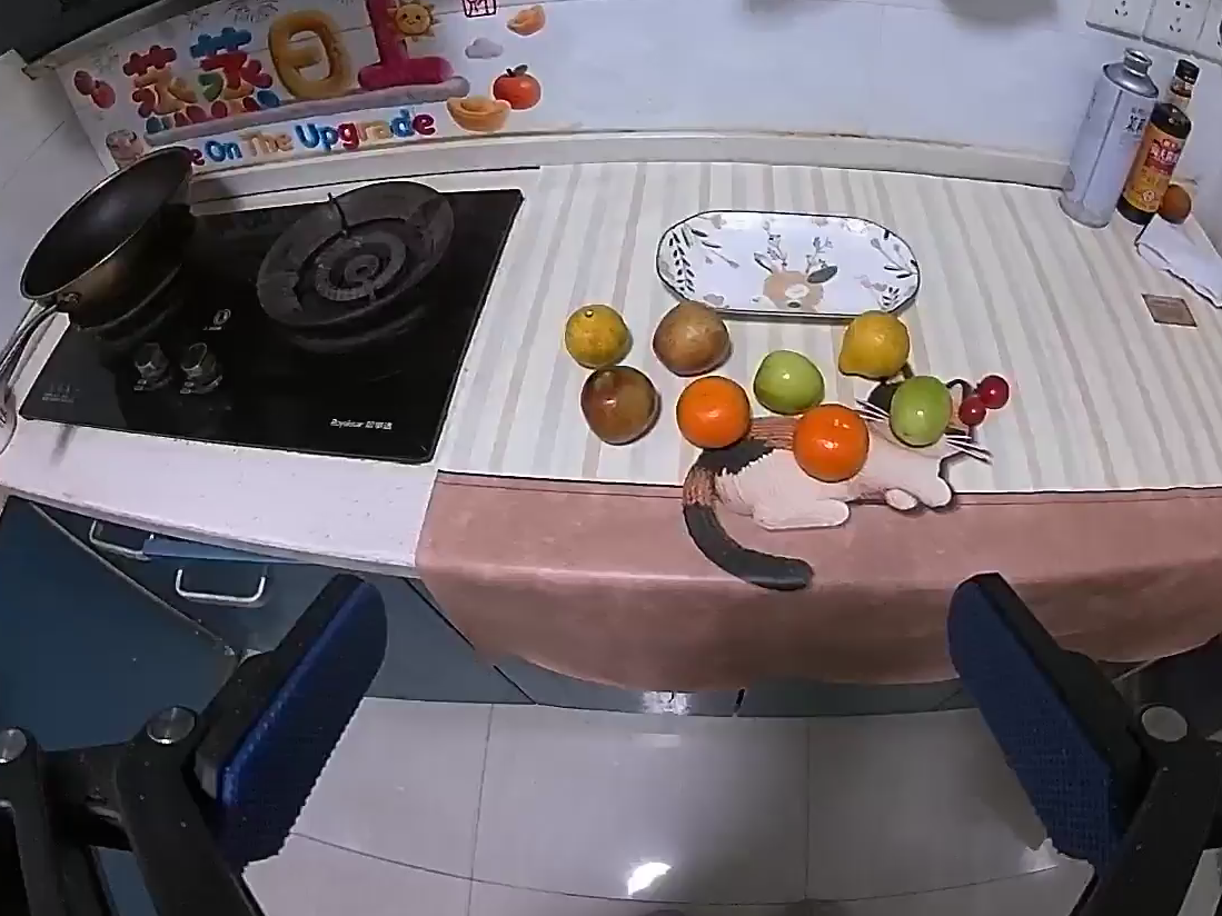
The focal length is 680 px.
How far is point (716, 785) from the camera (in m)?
1.052
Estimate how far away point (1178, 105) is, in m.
0.650
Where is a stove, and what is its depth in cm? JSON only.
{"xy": [295, 319], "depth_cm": 65.6}
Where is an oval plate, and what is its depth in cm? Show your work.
Position in the image: (790, 266)
Opposite edges: (656, 258), (918, 271)
Size in the image = sqrt((918 - 656)^2 + (271 - 258)^2) = 262 px
True size: about 28.1 cm
Distance = focal length * true size / size in the image = 680 * 28.1 / 262 = 72.9 cm
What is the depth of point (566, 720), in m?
1.131
